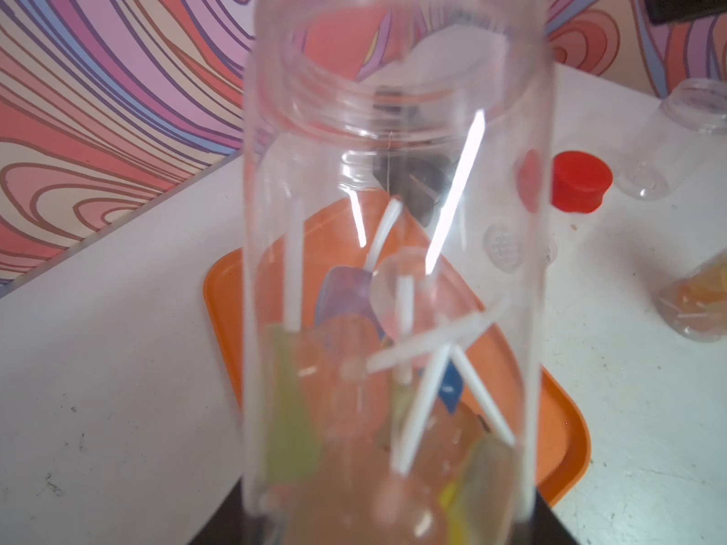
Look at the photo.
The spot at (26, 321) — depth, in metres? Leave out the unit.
0.304

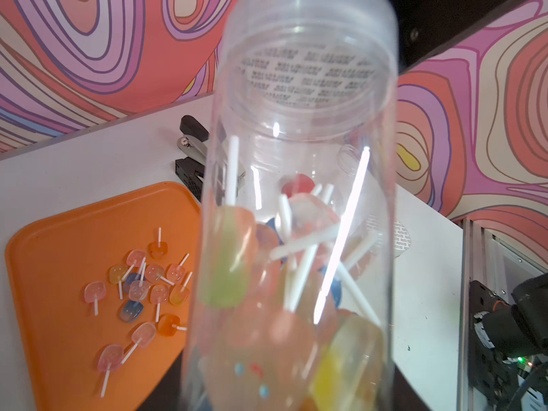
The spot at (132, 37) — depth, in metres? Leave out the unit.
0.424

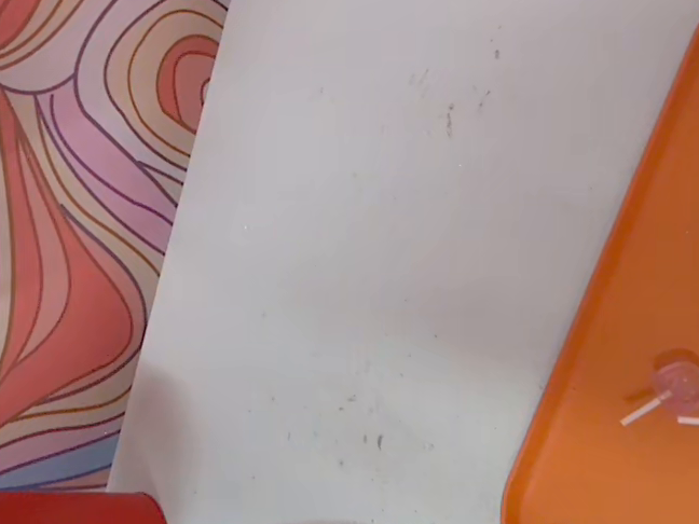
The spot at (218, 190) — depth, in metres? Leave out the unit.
0.676

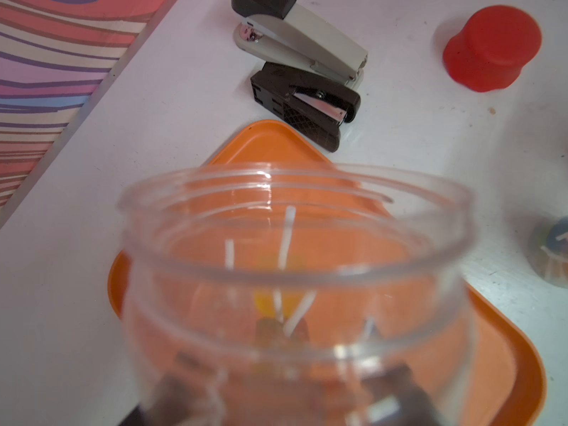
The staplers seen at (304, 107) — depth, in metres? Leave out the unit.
0.227

